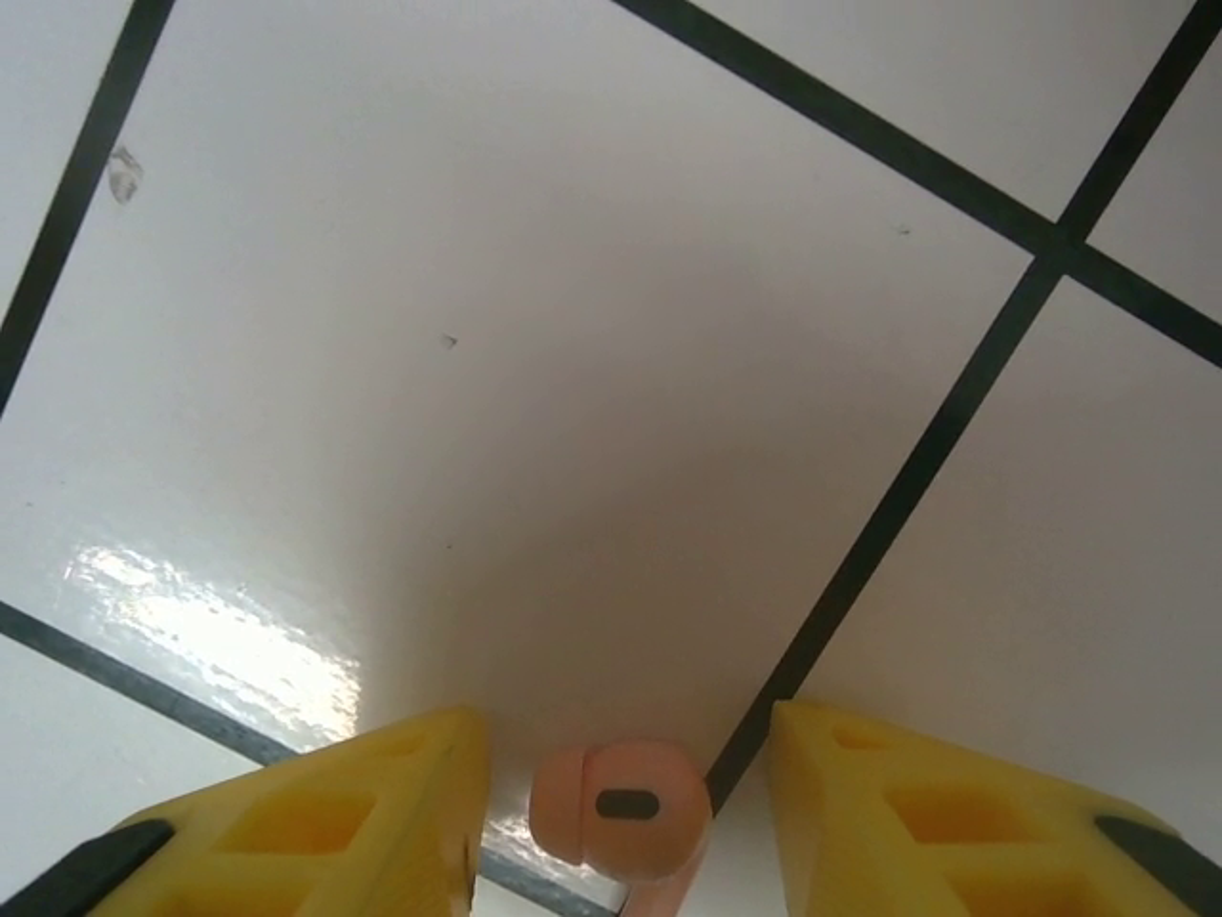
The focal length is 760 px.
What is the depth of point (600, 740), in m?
0.094
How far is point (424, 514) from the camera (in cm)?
9.0
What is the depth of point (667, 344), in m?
0.086
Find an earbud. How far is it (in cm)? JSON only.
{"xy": [621, 812], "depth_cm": 8.6}
